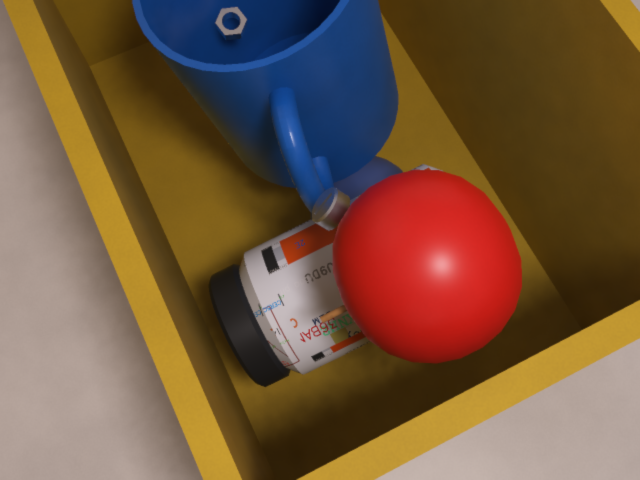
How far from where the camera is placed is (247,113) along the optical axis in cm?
27.9

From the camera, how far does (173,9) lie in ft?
0.98

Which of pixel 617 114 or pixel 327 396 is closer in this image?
pixel 617 114

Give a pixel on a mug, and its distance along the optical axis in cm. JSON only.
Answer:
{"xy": [308, 74], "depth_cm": 26.0}

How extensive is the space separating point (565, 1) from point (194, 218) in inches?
8.93

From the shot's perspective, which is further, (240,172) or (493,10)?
(240,172)

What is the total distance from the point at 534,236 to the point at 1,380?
297 mm

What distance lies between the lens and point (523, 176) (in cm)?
36.4

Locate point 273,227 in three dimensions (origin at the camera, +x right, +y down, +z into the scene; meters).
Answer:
(-0.026, -0.007, 0.400)

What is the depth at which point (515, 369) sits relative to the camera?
0.21m

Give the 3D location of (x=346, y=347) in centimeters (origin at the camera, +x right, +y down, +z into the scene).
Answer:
(1.1, 4.7, 30.4)

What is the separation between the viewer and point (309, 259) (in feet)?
0.96

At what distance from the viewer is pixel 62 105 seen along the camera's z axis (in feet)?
0.78

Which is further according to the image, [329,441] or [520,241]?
[520,241]

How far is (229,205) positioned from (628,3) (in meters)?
0.23

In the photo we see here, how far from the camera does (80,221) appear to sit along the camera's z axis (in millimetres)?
405

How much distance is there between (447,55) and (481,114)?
1.51 inches

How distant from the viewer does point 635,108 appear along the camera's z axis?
25.8 centimetres
